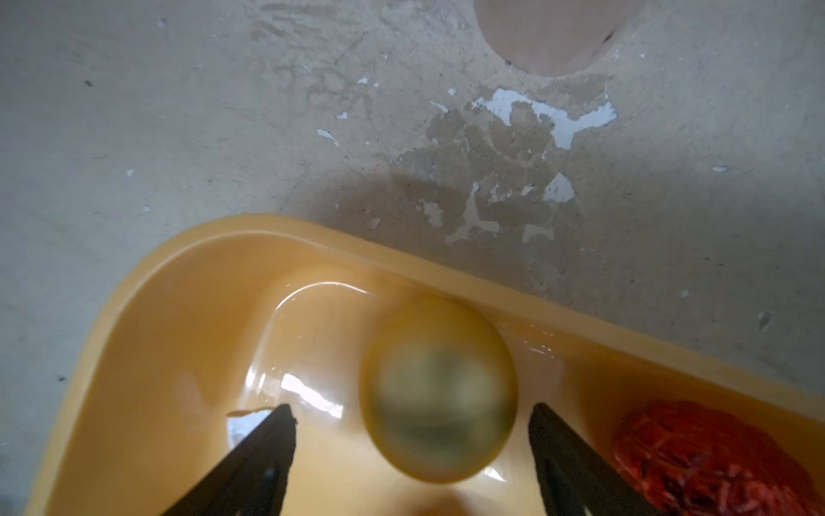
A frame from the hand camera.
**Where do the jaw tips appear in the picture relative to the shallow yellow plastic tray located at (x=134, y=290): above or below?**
Below

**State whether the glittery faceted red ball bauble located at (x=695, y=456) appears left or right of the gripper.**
Right

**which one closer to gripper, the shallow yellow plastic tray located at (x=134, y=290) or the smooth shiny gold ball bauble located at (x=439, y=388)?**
The smooth shiny gold ball bauble

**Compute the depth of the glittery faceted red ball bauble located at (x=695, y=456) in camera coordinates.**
94mm

